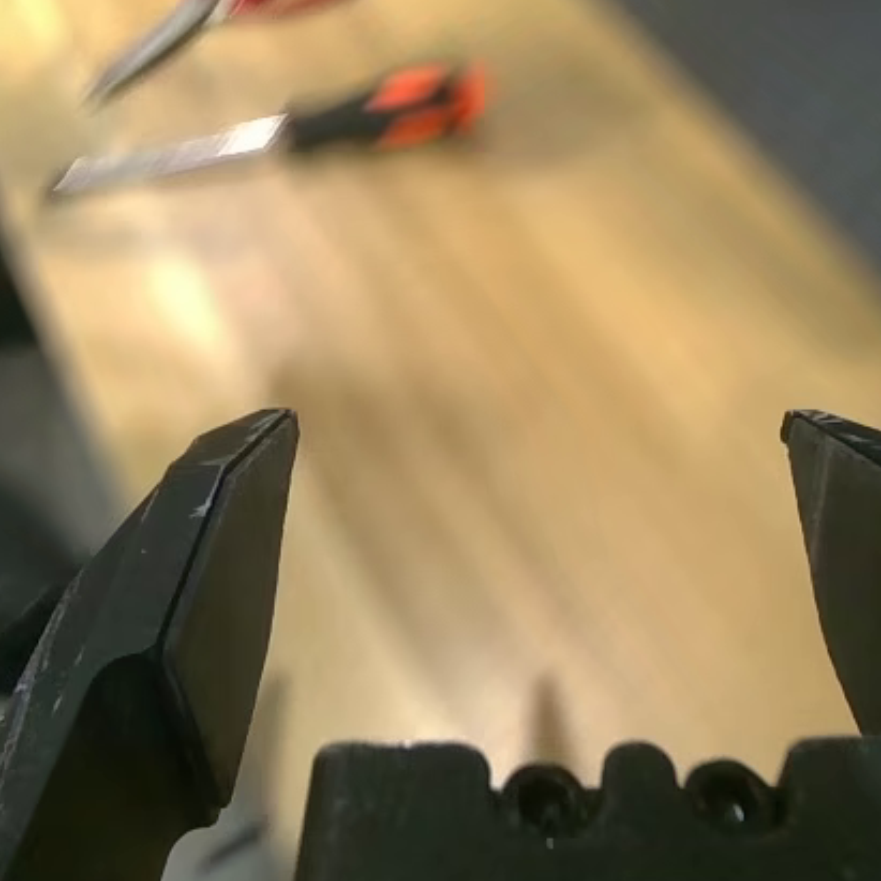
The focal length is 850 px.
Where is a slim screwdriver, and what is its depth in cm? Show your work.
Position in the image: (421, 103)
Opposite edges: (57, 194), (484, 88)
Size in pixels = √((484 − 57)² + (194 − 88)²) = 440 px
Actual size ≈ 18.3 cm
Distance = focal length × actual size ÷ size in pixels = 850 × 18.3 ÷ 440 = 35.4 cm
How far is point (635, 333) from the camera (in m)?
0.320
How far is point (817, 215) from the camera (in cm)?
34.6
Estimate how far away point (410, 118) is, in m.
0.356
